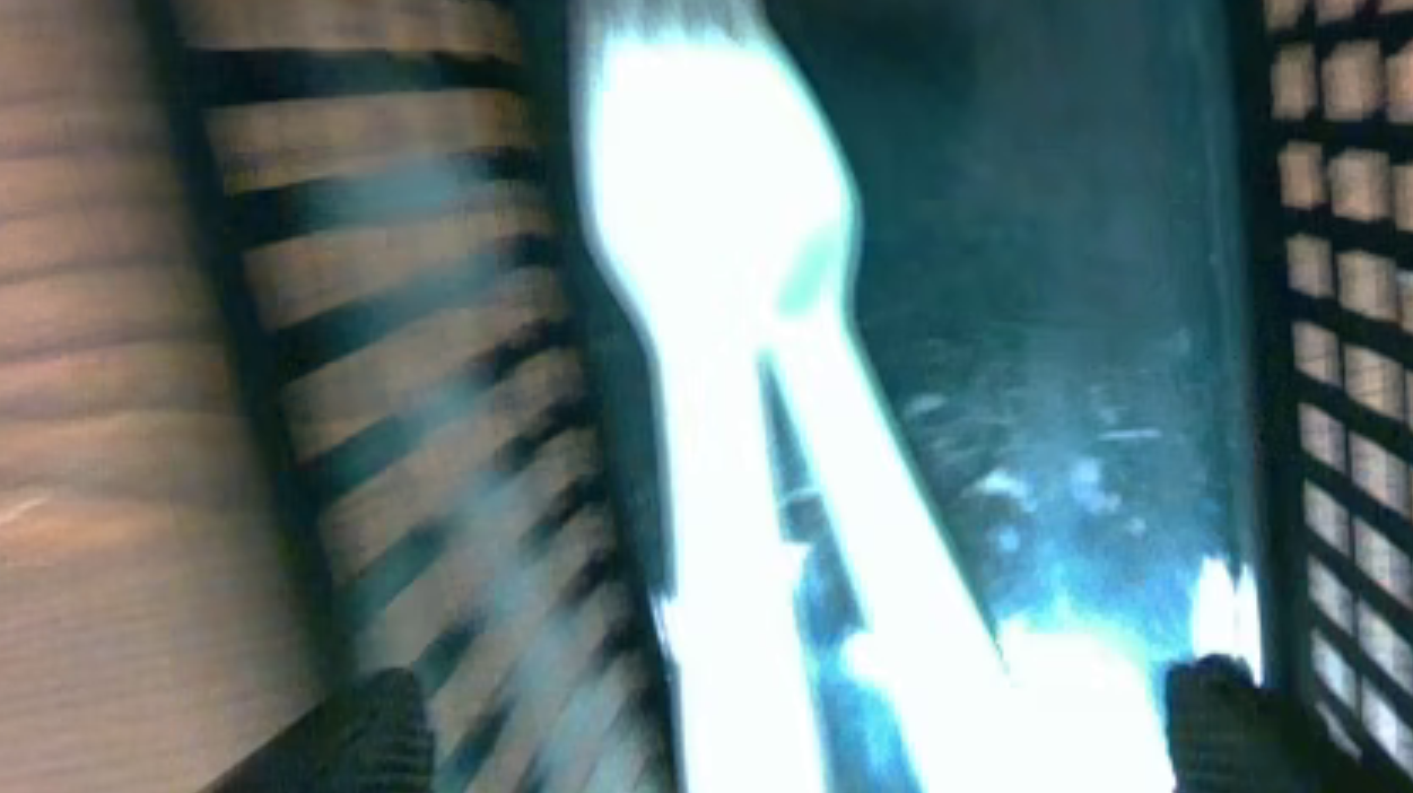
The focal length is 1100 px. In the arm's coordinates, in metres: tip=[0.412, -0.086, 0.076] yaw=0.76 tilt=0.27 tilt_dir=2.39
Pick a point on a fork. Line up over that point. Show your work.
Fork: pixel (703, 221)
Going straight down, the gripper lands at: (830, 435)
Offset right in the image ≈ -0.020 m
Offset up in the image ≈ 0.034 m
Image right, in the arm's axes = (cos(yaw), sin(yaw)) = (cos(0.76), sin(0.76)) = (0.725, 0.689)
Image up, in the arm's axes = (-sin(yaw), cos(yaw)) = (-0.689, 0.725)
Move = offset right × image right + offset up × image up = -0.020 × (0.725, 0.689) + 0.034 × (-0.689, 0.725) = (-0.038, 0.011) m
New position = tip + move = (0.412, -0.086) + (-0.038, 0.011) = (0.374, -0.075) m
Length of the move = √((-0.038)² + 0.011²) = 0.040 m
Already lined up (within 0.02 m)? 0.040 ≥ 0.02, so no
